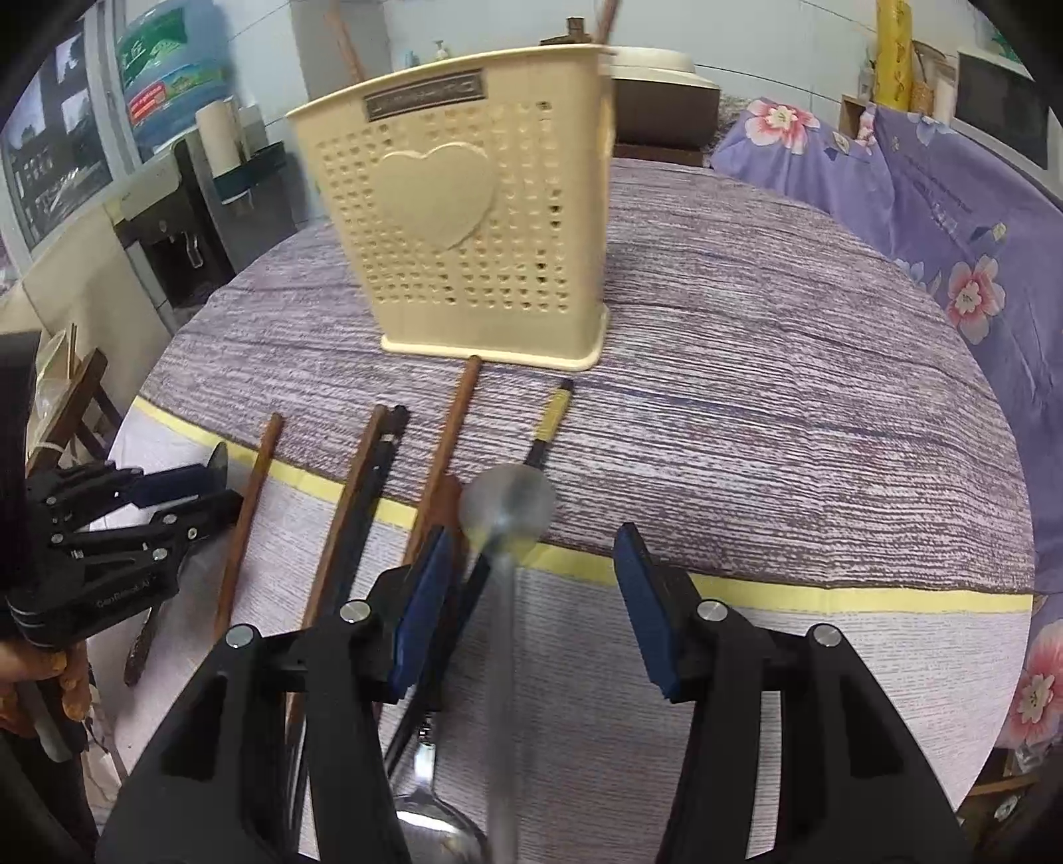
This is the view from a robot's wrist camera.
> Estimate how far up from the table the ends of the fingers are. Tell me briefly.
The fingertips are 2.4 centimetres off the table.
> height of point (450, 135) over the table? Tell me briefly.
Measured up from the table, point (450, 135) is at 12.3 centimetres.
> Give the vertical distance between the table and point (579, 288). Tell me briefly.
Relative to the table, the height of point (579, 288) is 4.7 centimetres.
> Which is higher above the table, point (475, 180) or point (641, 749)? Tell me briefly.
Of point (475, 180) and point (641, 749), point (475, 180) is higher.
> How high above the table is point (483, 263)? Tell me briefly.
Relative to the table, the height of point (483, 263) is 5.9 centimetres.
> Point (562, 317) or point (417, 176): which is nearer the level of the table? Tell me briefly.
Of point (562, 317) and point (417, 176), point (562, 317) is lower.
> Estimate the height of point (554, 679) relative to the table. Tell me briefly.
Relative to the table, the height of point (554, 679) is 0.0 centimetres.
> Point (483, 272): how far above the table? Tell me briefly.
Measured up from the table, point (483, 272) is at 5.5 centimetres.
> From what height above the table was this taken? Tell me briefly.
The lens's height over the table is 14.8 centimetres.
